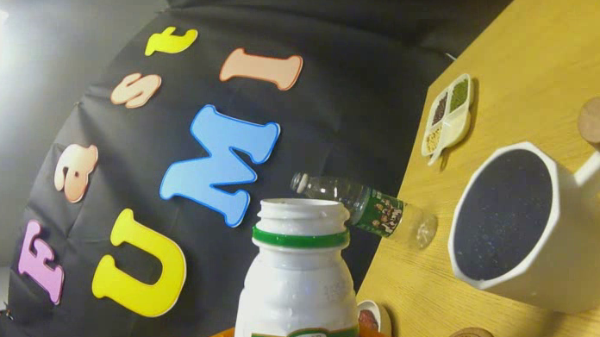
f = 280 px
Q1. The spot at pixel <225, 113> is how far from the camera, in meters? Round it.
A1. 0.79 m

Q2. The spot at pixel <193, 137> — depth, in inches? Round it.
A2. 30 in

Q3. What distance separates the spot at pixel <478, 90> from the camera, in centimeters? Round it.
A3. 37 cm

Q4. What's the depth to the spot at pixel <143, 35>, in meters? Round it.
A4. 0.95 m

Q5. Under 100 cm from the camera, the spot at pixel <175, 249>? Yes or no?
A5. yes

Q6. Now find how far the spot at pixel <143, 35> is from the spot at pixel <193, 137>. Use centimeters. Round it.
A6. 71 cm

